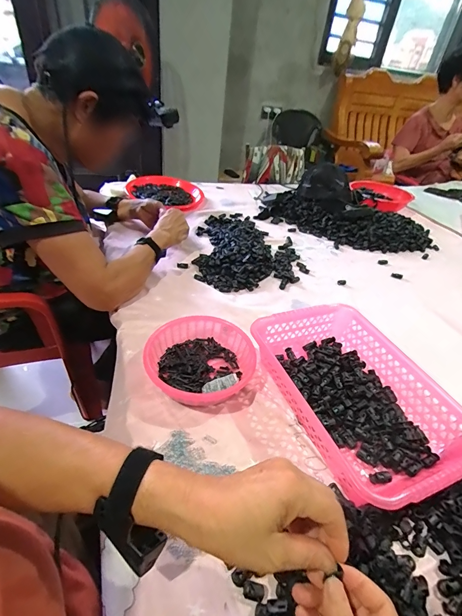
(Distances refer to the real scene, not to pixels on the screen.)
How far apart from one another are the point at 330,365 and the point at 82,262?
47.2 cm

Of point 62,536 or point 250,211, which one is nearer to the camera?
point 62,536

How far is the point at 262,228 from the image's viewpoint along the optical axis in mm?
1001

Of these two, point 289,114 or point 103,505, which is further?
point 289,114

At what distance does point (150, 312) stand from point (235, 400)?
0.251 metres

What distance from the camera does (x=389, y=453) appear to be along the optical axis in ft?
1.416

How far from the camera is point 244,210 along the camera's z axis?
108.6 centimetres

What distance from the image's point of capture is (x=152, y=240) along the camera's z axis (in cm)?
72.1

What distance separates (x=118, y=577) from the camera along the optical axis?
32.4cm

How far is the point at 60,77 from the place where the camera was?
0.579m

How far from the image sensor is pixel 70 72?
591 millimetres

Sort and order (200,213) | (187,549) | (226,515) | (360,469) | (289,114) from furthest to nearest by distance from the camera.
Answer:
1. (289,114)
2. (200,213)
3. (360,469)
4. (187,549)
5. (226,515)

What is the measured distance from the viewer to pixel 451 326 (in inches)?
27.79

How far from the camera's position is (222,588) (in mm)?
314

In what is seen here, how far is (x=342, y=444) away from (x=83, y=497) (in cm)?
33.1

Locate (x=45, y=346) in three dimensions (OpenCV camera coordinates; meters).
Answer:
(-0.437, 0.092, 0.746)

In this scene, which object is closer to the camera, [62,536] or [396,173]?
[62,536]

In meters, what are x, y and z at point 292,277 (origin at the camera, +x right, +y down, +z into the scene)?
(0.150, -0.074, 0.774)

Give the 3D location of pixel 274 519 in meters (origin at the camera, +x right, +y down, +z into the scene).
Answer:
(0.032, 0.155, 0.233)

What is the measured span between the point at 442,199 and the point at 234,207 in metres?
1.058

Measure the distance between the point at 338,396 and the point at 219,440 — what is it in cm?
19.4

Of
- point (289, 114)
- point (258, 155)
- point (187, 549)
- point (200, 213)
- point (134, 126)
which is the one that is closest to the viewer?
point (187, 549)

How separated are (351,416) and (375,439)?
4.3 centimetres
